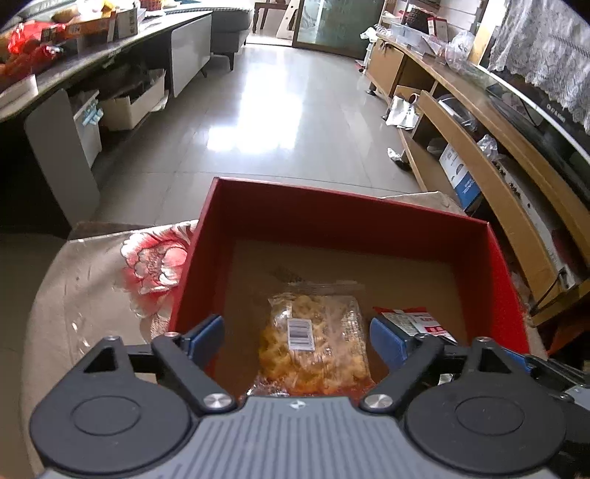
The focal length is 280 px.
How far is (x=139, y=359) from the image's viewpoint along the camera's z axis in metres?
0.08

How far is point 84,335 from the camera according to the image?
17.7cm

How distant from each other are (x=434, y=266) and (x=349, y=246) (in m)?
0.10

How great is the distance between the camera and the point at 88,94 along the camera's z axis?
15.76 inches

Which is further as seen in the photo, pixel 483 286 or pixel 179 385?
pixel 483 286

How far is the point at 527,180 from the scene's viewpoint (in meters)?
0.39

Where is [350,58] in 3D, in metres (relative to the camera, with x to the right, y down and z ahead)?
(0.461, -1.729, 1.917)

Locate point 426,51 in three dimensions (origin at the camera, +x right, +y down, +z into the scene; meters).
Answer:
(0.504, -0.800, 0.764)

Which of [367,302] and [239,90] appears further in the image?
[239,90]

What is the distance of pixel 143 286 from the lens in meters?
0.21

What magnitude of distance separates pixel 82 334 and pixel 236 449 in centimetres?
22.3

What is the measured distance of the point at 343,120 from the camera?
41.27 inches

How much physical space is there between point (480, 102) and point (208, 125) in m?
0.87

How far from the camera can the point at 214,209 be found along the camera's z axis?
0.20 metres

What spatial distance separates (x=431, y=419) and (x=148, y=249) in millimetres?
257

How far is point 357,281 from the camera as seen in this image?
0.825 ft

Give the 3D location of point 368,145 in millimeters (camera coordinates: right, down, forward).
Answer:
(263, -411, 945)

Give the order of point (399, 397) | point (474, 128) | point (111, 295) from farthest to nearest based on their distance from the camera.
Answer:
1. point (474, 128)
2. point (111, 295)
3. point (399, 397)

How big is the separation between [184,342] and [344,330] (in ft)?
0.39

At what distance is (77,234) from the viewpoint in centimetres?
25.2

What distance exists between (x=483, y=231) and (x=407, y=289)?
0.342ft

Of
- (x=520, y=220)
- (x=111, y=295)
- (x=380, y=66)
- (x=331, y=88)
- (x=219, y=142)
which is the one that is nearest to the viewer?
(x=111, y=295)

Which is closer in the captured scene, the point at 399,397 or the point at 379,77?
the point at 399,397
